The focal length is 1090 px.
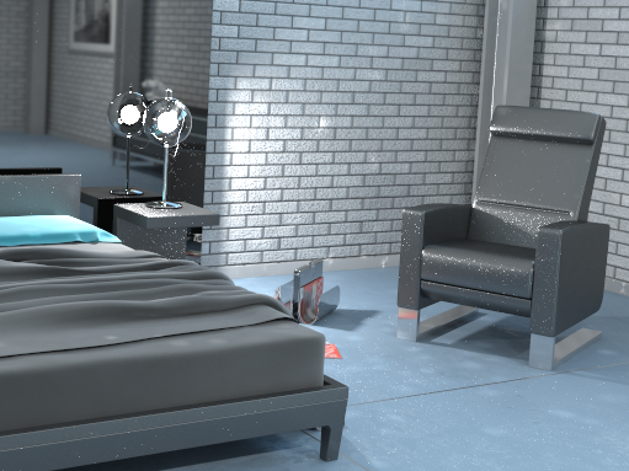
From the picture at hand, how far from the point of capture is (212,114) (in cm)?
602

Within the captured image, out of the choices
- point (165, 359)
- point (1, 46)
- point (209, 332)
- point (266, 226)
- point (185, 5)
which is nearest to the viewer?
point (165, 359)

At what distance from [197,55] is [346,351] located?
1.82 m

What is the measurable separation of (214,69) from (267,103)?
0.40 metres

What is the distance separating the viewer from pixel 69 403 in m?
3.12

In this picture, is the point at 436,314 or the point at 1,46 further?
the point at 436,314

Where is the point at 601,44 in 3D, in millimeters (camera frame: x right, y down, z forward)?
(1693, -1133, 6554)

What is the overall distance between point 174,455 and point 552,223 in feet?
7.13

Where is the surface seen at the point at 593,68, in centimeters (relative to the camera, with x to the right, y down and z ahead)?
(166, -100, 661)

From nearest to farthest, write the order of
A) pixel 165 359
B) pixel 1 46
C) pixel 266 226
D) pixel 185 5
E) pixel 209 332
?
pixel 165 359
pixel 209 332
pixel 1 46
pixel 185 5
pixel 266 226

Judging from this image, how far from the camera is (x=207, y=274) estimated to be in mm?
4099

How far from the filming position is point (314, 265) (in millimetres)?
5560

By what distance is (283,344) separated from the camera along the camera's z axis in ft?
11.6

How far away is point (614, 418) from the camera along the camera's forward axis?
14.2ft

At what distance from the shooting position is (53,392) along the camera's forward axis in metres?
3.09

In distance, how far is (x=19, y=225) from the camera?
4.80m

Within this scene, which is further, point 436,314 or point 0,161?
point 436,314

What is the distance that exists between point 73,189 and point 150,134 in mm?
472

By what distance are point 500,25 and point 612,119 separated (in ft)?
3.10

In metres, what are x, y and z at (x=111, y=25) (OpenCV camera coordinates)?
(-1.03, -1.07, 5.42)

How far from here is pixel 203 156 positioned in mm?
5864

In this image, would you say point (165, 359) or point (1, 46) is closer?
point (165, 359)

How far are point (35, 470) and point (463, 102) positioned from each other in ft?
15.1
